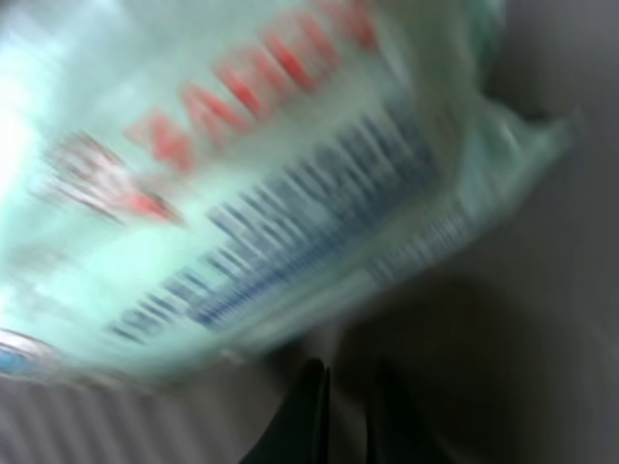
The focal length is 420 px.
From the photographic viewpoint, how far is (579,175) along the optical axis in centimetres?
8.2

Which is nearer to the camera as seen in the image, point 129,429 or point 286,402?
point 286,402

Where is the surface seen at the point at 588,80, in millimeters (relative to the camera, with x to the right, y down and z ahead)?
(57, -31, 81)

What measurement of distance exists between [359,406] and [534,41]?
82 mm

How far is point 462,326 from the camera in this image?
0.311 ft

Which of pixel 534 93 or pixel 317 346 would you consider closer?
pixel 534 93

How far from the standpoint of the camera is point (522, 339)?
0.09m

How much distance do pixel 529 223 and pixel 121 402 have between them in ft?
0.41

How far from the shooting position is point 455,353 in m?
0.10

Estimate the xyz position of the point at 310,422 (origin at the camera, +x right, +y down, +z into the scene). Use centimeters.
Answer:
(0.0, 3.0, 6.7)

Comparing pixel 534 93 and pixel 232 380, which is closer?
pixel 534 93

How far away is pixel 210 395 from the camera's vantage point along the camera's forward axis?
0.12 metres

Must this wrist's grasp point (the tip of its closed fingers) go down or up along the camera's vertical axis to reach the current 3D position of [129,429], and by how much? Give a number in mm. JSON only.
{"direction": "down", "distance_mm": 26}

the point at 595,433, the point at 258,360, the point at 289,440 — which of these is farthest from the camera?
the point at 258,360

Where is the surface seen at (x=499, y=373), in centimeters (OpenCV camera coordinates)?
(4.3, 3.2, 9.2)

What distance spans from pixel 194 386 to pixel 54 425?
0.192ft

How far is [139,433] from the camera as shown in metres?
0.13

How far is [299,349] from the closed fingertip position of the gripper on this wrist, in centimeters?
1.7

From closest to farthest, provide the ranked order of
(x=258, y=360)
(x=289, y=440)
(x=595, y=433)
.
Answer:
(x=289, y=440) < (x=595, y=433) < (x=258, y=360)

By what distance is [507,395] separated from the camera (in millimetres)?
91

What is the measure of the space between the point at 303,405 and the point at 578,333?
6.0cm

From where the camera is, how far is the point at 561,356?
0.09 m

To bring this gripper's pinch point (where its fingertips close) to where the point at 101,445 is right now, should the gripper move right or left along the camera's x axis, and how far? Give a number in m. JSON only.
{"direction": "left", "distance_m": 0.071}

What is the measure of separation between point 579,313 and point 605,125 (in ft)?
0.13

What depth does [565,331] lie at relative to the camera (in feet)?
0.28

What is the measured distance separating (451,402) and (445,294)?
26mm

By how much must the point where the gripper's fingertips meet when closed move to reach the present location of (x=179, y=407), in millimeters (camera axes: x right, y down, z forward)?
(-44, 17, 28)
